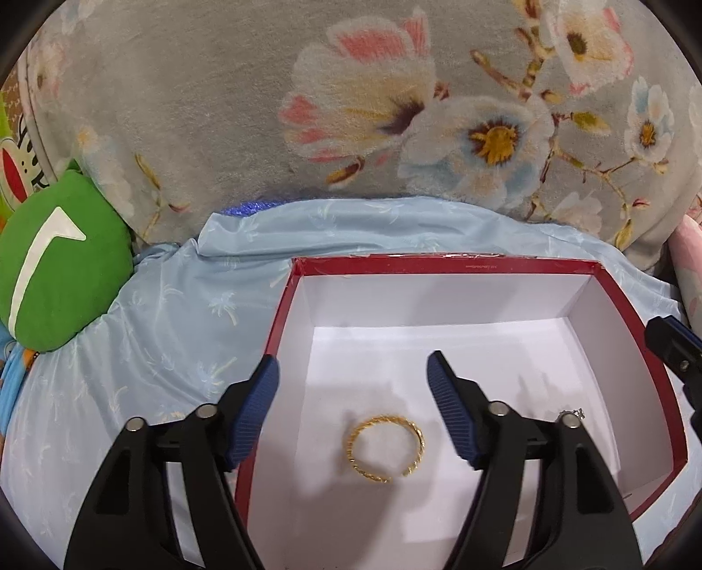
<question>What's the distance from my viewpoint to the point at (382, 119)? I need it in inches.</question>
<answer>10.4 in</answer>
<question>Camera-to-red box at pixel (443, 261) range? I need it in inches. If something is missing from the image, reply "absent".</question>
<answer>8.6 in</answer>
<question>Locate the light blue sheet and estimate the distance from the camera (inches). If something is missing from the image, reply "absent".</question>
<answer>(184, 324), 10.9 in</answer>
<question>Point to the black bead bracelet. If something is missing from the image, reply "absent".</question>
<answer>absent</answer>
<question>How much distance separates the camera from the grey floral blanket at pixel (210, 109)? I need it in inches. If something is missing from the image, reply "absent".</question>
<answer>9.5 in</answer>
